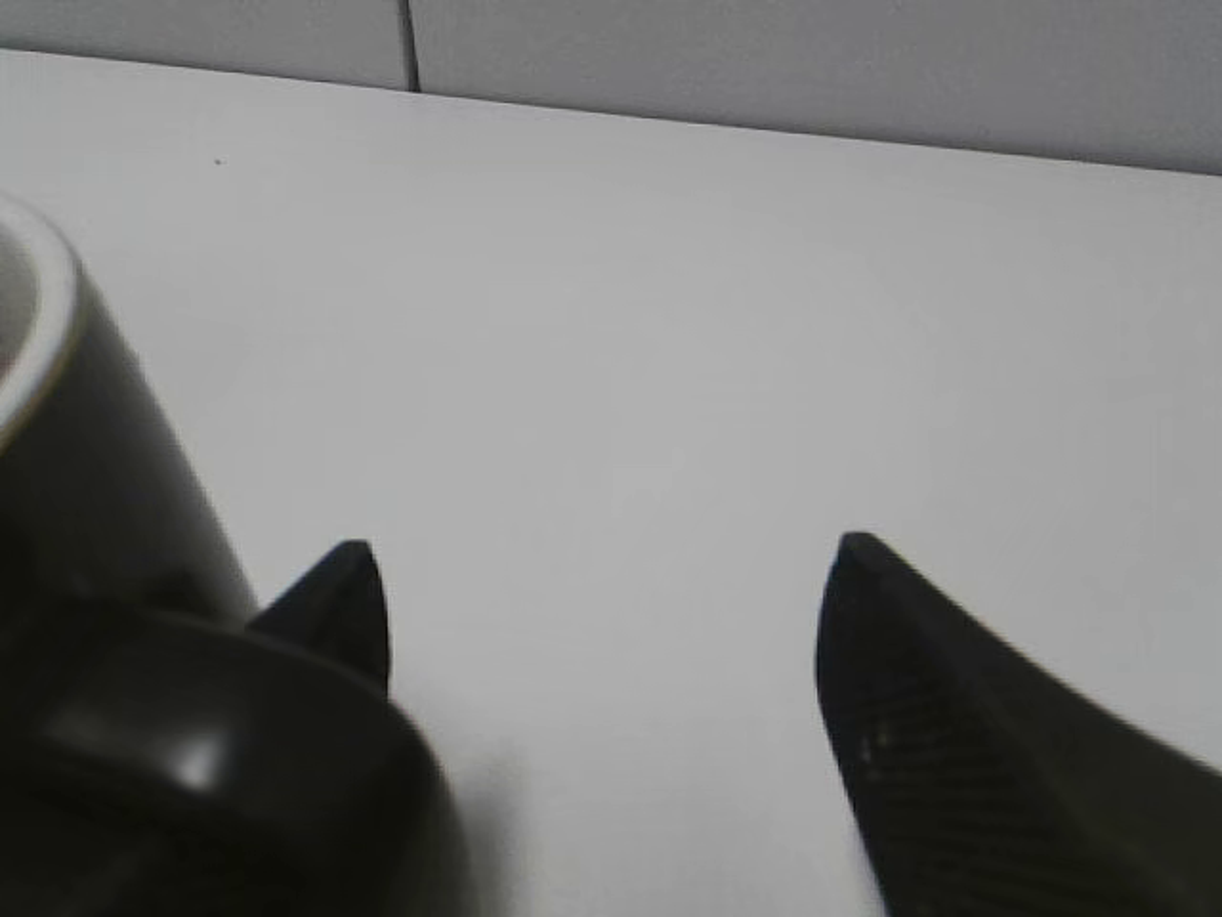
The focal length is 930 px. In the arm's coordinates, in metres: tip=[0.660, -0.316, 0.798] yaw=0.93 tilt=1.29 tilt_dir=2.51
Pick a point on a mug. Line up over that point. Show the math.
Mug: pixel (69, 533)
Spot straight below the gripper: (611, 743)
Offset right in the picture ~ -0.041 m
Offset up in the picture ~ -0.024 m, after correcting for the viewing angle (in raw pixels, the point is above the landing spot)
Picture right, in the arm's axes = (cos(yaw), sin(yaw)) = (cos(0.93), sin(0.93)) = (0.598, 0.802)
Picture up, in the arm's axes = (-sin(yaw), cos(yaw)) = (-0.802, 0.598)
Move = offset right * picture right + offset up * picture up = -0.041 * (0.598, 0.802) + (-0.024) * (-0.802, 0.598) = (-0.005, -0.047) m
Goal = tip + move = (0.660, -0.316) + (-0.005, -0.047) = (0.655, -0.363) m
Length of the move = sqrt((-0.005)**2 + (-0.047)**2) = 0.047 m
Lined up already (within 0.02 m)? 0.047 >= 0.02, so no
